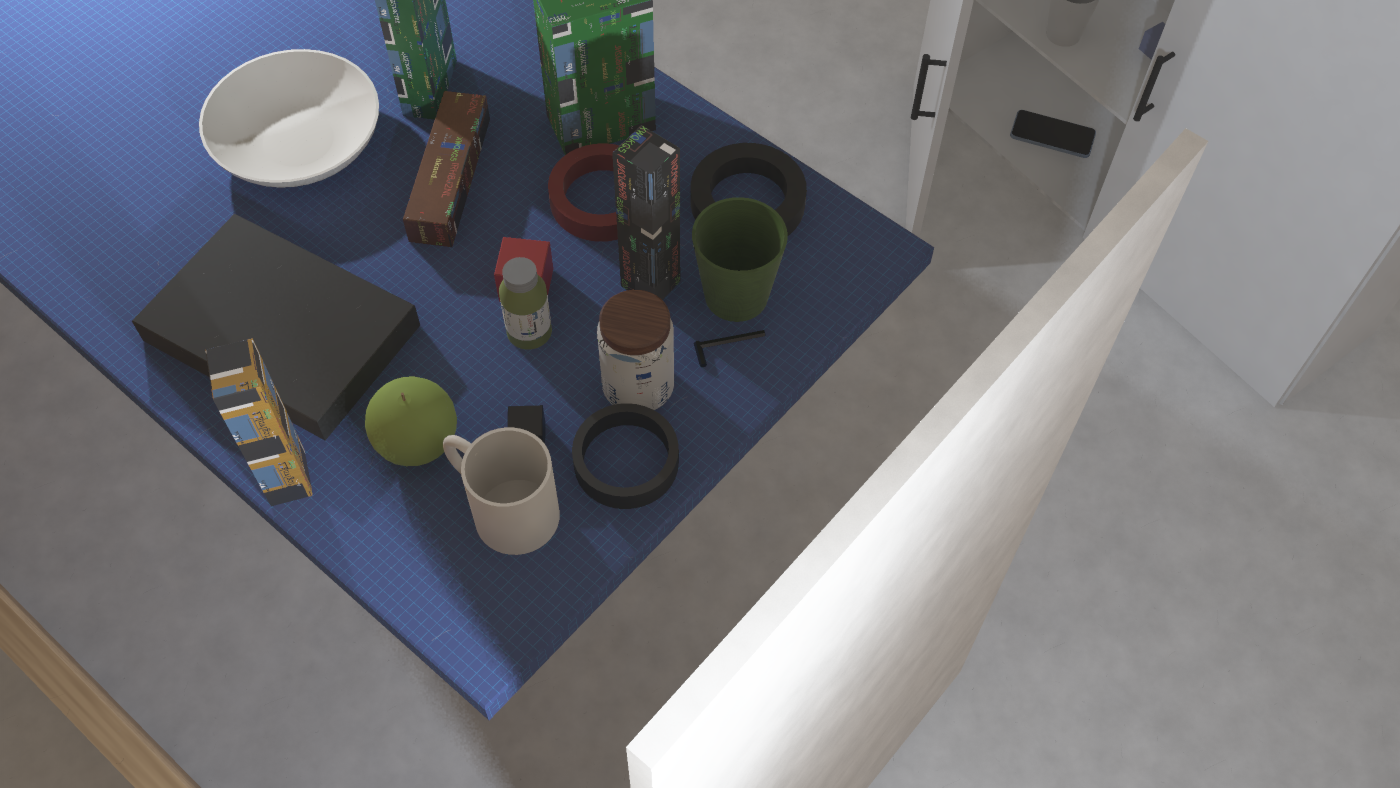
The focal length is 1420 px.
Input: Straight-line distance, the box at [447, 169] to the jar at [636, 349] in m? Digits only.
Output: 0.33
Input: How far is the cup at [738, 248] to pixel [539, 10] in m? Digits only.
Output: 0.29
Input: Is it more than 3 meters from the camera to the cup at [738, 248]? Return a boolean.
Output: false
